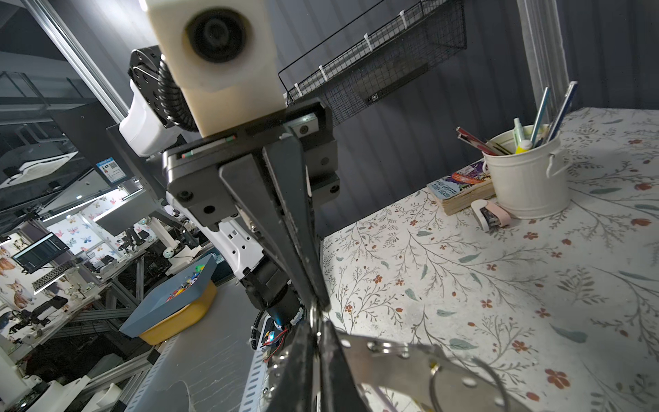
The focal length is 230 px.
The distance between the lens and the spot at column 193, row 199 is 12.8 cm.
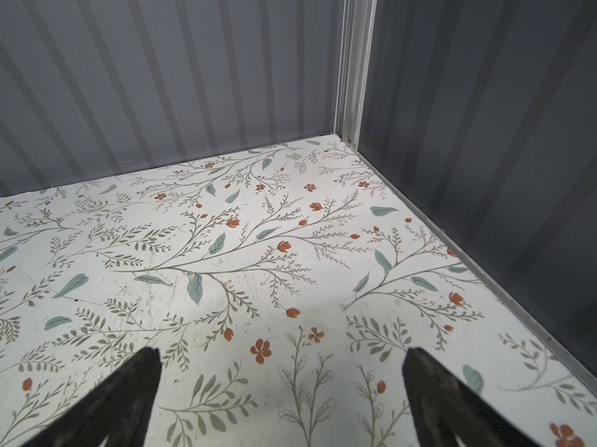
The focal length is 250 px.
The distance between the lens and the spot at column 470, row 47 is 25.9 cm.
